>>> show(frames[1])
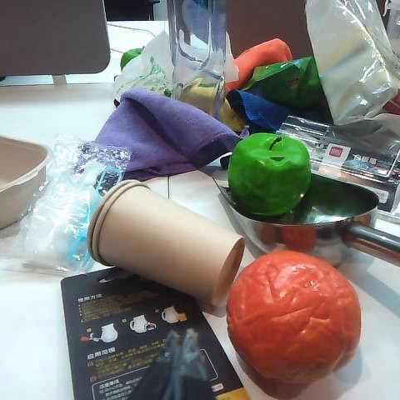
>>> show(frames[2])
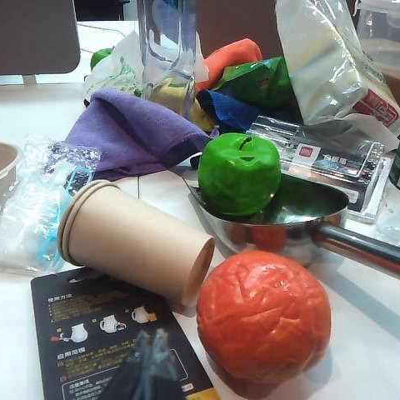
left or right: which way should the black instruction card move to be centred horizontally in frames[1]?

right

